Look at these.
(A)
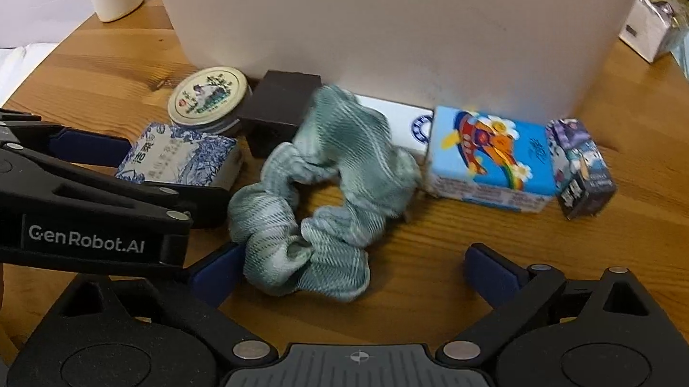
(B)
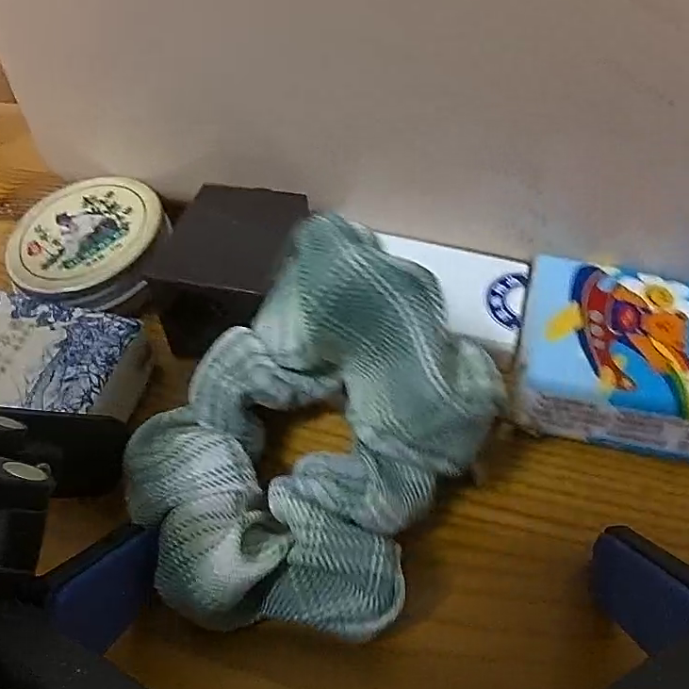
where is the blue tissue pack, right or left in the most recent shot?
right
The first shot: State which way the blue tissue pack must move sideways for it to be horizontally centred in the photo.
left
